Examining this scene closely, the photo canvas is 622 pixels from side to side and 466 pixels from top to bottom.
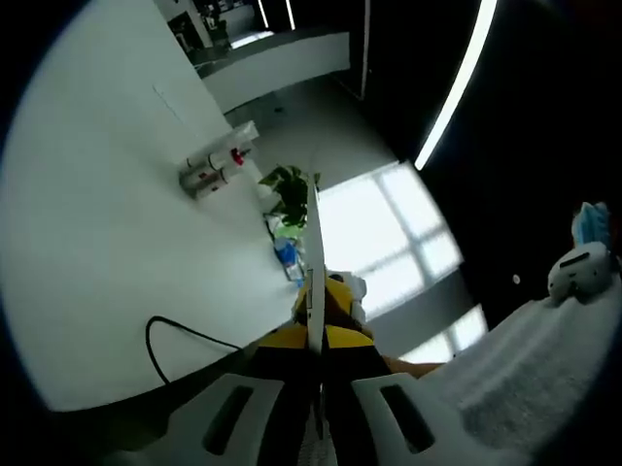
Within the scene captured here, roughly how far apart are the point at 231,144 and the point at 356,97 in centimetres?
360.6

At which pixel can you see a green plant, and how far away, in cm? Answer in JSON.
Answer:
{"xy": [290, 190], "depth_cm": 111.5}

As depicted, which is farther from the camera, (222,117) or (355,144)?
(355,144)

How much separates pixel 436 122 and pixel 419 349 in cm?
263.0

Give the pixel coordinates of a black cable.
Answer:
(148, 335)

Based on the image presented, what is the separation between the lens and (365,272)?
2.394 meters

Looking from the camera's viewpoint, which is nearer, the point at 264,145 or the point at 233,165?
the point at 233,165

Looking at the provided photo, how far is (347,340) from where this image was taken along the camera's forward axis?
0.291 feet

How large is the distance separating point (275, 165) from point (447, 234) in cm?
258.9

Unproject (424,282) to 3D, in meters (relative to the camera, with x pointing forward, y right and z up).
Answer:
(2.296, 1.385, -0.630)

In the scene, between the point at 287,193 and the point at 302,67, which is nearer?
the point at 287,193

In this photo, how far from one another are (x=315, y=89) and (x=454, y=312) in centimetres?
421.0

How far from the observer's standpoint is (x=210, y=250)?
1.267ft

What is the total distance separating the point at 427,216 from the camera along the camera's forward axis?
8.235ft

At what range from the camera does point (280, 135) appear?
2849mm

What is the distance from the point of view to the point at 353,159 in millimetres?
2730

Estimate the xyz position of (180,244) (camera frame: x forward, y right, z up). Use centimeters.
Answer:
(29.0, -22.3, -1.8)

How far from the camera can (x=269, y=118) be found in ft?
9.641

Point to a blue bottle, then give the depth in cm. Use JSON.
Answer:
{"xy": [286, 260], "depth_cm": 97.2}

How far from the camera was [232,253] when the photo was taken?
0.493 meters

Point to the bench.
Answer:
[98, 243]
